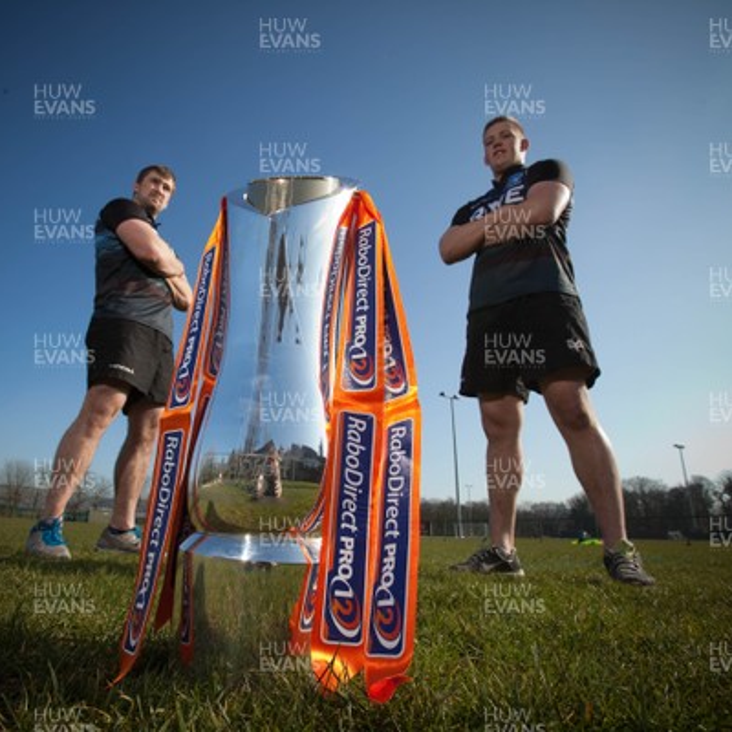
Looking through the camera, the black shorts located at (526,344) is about 2.4 m away.
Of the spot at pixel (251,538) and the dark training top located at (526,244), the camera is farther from the dark training top located at (526,244).
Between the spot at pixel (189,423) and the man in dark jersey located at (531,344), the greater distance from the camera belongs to the man in dark jersey located at (531,344).
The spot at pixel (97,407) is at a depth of 2.5 m.
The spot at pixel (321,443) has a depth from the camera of 1.2 m.
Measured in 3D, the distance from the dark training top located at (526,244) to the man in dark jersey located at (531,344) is 0.4 m.
